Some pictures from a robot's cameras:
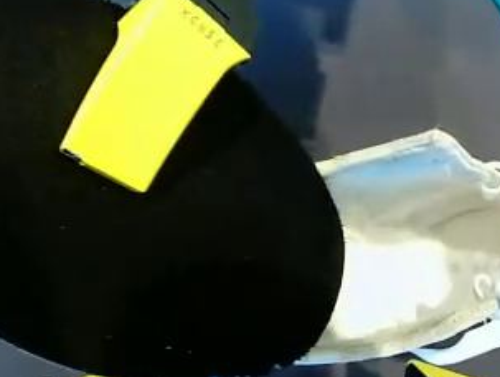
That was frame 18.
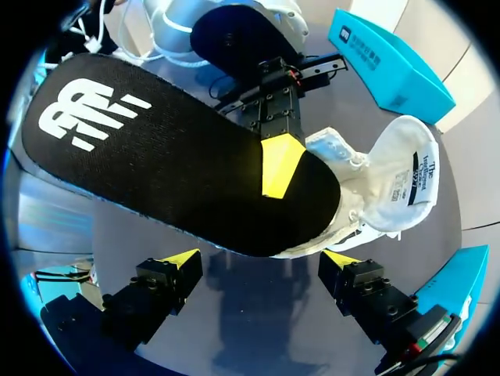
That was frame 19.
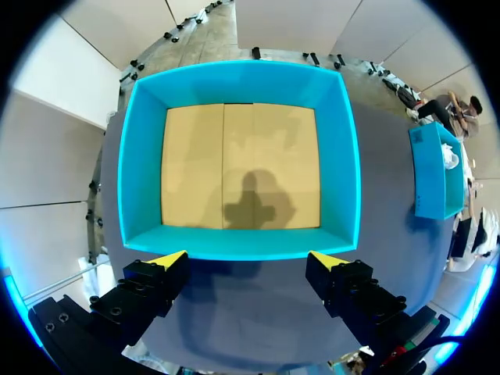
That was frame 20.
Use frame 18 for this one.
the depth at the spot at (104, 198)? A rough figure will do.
0.07 m
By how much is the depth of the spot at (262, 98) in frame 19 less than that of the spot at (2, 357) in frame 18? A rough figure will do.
0.08 m
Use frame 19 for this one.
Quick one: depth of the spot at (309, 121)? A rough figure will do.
0.25 m
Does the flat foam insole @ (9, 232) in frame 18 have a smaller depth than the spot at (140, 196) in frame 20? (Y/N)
Y
